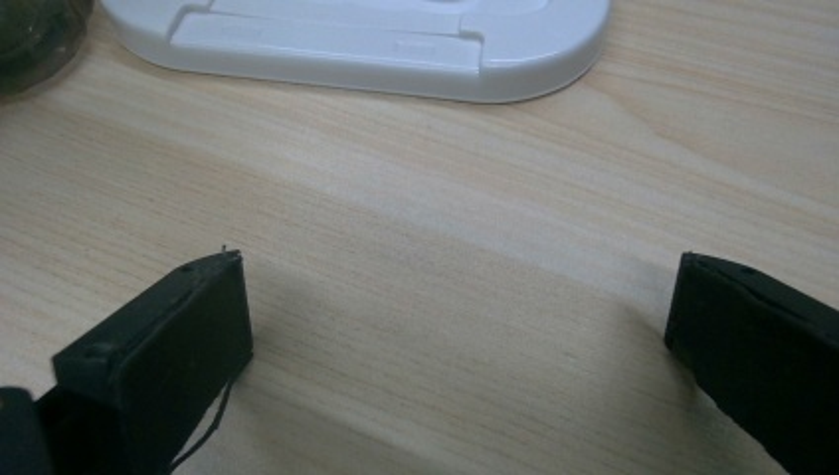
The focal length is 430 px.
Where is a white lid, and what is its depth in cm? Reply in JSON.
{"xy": [396, 38], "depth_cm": 12.9}
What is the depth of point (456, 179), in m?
0.12
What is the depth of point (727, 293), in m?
0.07
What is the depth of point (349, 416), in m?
0.09
